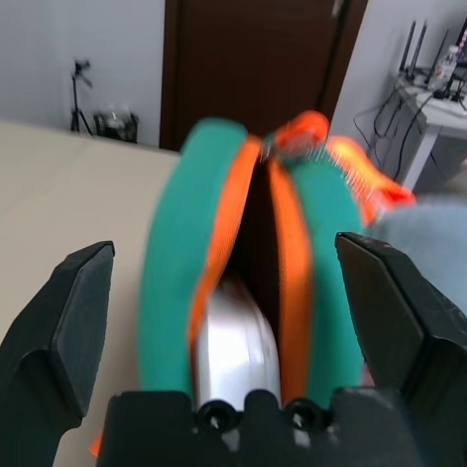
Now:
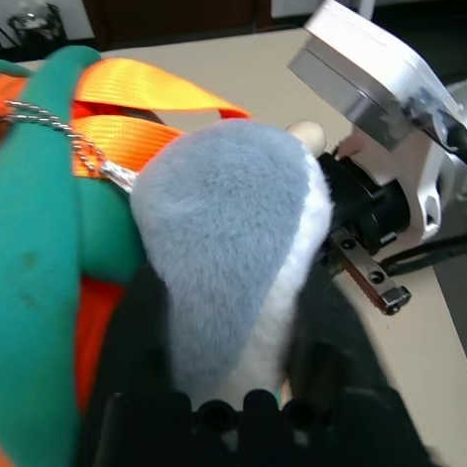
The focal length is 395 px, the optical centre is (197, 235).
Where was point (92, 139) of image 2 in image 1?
[350, 179]
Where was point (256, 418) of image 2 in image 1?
on the gripper
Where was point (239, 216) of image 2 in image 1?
out of view
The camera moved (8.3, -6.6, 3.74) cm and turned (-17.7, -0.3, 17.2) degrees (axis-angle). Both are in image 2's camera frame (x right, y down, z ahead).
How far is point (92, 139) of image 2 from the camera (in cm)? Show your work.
Same point in image 1: (350, 179)
Lens distortion: small
Corrected for the turn = (350, 179) rotated by (17.7, 0.3, -17.2) degrees = (325, -5)
Parallax in x = 325 - 92 = 233 px
Pixels from centre = 325 - 197 = 128 px
Depth = (focal length · move right - pixels from centre · move ahead) / parallax = (395 · 8.3 - 128 · 3.74) / 233 = (3278.5 - 478.72) / 233 = 2799.78 / 233 = 12.0 cm
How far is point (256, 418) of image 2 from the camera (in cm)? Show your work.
Same point in image 1: it moves with the camera, so can't triangulate
Depth by eye ≈ 6.2 cm
